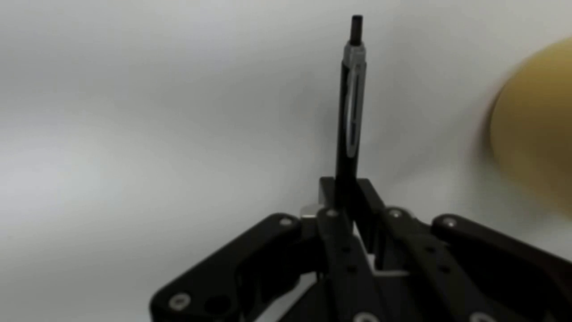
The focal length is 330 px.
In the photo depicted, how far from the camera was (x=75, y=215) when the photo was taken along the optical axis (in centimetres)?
21.6

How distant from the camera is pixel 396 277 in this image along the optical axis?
0.315ft

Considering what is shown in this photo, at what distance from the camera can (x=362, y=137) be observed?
19.2cm

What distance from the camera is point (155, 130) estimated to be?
193 millimetres

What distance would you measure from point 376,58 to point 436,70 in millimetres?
33

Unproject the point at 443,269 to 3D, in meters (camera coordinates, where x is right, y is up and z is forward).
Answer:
(0.042, -0.029, 0.089)

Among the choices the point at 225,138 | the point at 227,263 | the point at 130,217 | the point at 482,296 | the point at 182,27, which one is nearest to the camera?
the point at 482,296

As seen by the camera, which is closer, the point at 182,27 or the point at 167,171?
the point at 182,27

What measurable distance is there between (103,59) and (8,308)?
0.682 feet

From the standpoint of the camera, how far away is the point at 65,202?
0.21 meters

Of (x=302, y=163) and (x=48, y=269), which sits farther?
(x=48, y=269)

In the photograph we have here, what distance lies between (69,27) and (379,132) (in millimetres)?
178

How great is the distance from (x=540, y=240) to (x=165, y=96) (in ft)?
0.82

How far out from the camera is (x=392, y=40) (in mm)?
172

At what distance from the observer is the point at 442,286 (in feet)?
0.27

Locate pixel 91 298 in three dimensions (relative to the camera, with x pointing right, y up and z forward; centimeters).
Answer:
(-14.3, -10.0, 24.0)

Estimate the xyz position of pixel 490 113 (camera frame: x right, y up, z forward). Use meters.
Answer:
(0.114, 0.028, 0.185)

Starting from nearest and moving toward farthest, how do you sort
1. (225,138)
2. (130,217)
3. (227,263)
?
(227,263) → (225,138) → (130,217)

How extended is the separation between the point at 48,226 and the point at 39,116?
0.08 meters

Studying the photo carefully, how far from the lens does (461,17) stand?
0.17 metres

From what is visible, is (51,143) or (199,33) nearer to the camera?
(199,33)

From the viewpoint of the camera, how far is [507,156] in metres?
0.17

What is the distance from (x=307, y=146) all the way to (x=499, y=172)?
0.382ft
